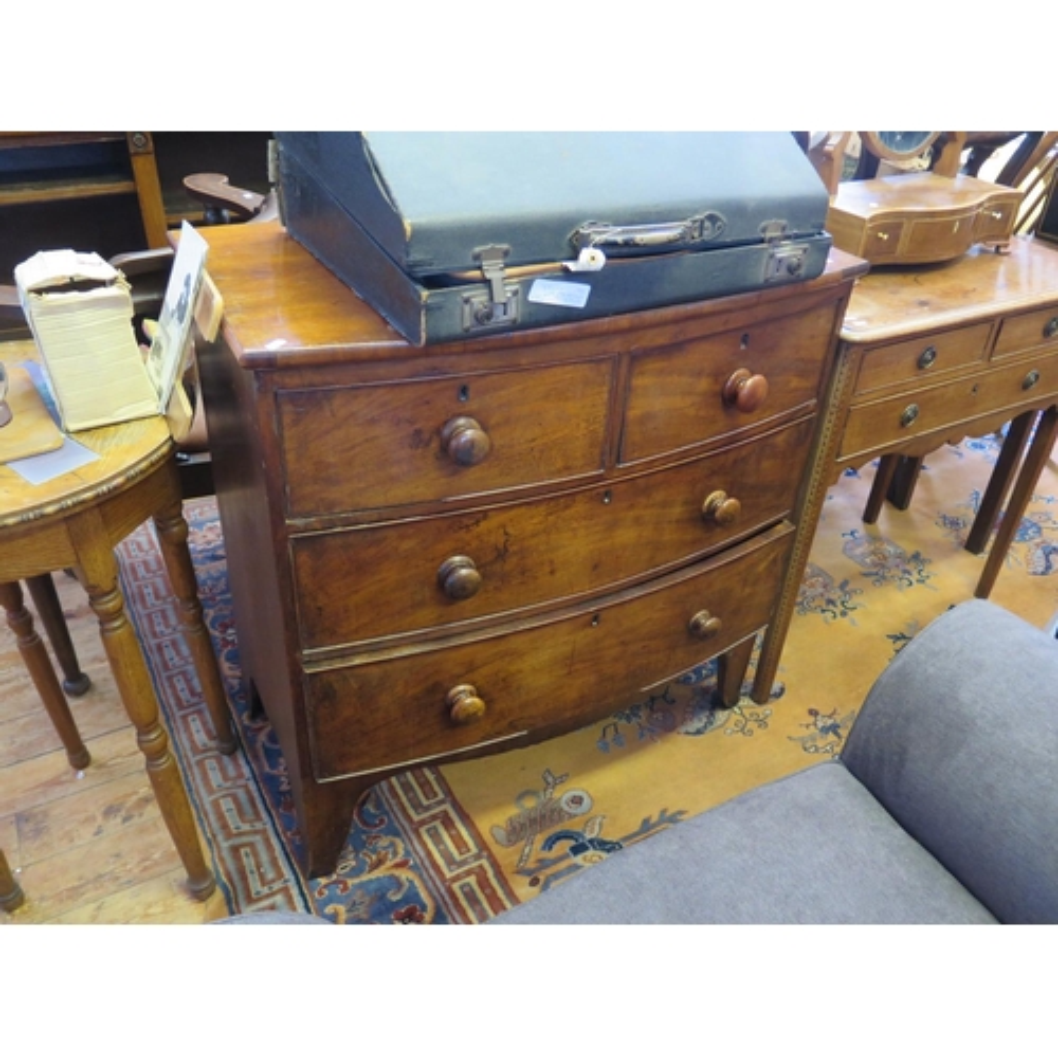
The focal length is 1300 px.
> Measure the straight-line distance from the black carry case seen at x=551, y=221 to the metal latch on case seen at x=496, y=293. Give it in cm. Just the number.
11.7
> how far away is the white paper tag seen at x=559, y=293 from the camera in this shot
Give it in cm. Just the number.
164.9
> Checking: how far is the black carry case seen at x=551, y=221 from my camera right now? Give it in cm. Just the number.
161.4
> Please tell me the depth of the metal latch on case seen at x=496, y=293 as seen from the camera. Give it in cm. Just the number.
159.3
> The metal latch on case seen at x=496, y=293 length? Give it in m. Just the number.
0.100
